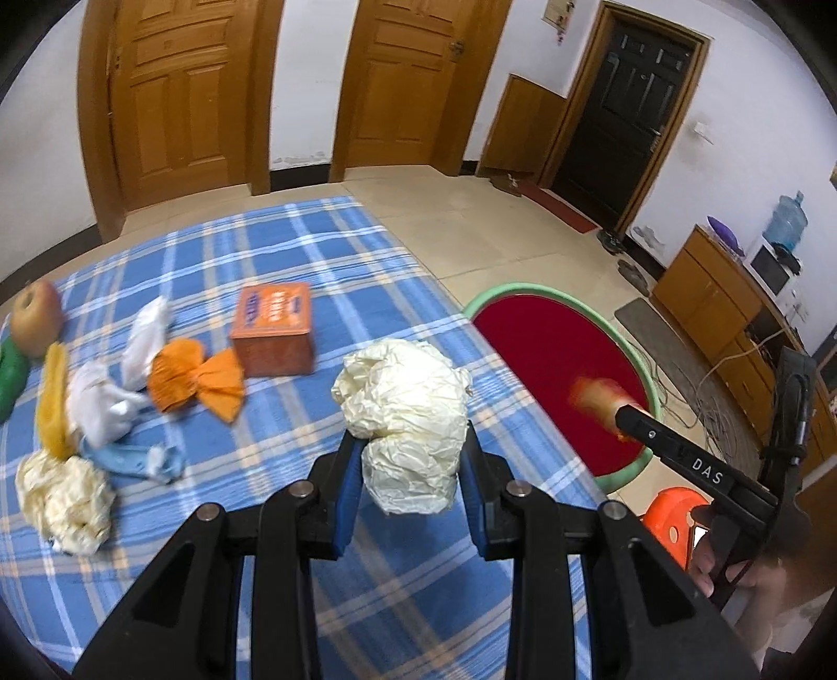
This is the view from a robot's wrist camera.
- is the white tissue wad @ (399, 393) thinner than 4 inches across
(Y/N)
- Y
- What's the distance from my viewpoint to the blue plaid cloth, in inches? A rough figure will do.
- around 5 inches
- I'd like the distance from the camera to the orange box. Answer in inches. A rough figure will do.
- around 7 inches
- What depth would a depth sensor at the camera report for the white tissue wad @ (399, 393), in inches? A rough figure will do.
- around 4 inches
